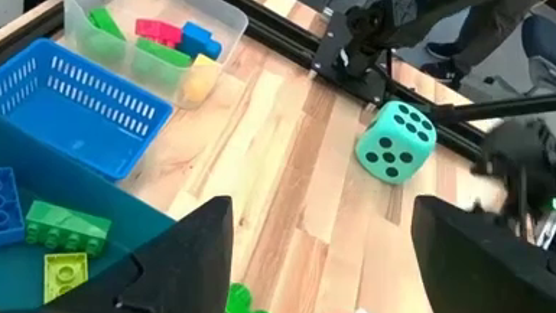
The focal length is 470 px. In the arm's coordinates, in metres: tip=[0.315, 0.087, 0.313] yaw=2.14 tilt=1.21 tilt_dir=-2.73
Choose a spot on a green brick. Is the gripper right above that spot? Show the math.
Green brick: at (61, 228)
Spot straight below the gripper: below the picture
Offset right in the picture: about -0.094 m
Offset up in the picture: about 0.156 m
Picture right, in the arm's axes = (cos(yaw), sin(yaw)) = (cos(2.14), sin(2.14)) = (-0.539, 0.842)
Picture up, in the arm's axes = (-sin(yaw), cos(yaw)) = (-0.842, -0.539)
Move = offset right * picture right + offset up * picture up = -0.094 * (-0.539, 0.842) + 0.156 * (-0.842, -0.539) = (-0.081, -0.163) m
Target = tip + move = (0.315, 0.087) + (-0.081, -0.163) = (0.234, -0.076) m
Distance to move = sqrt((-0.081)^2 + (-0.163)^2) = 0.182 m
Lined up (within 0.02 m)? 0.182 >= 0.02, so no
